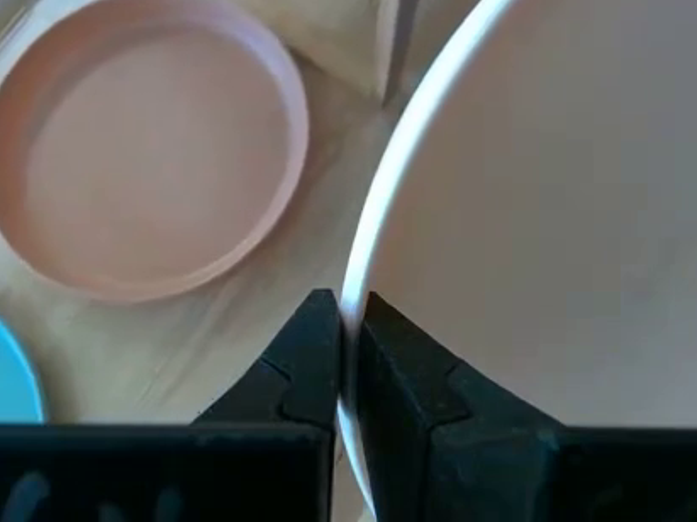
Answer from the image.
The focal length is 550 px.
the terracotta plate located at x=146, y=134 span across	188 mm
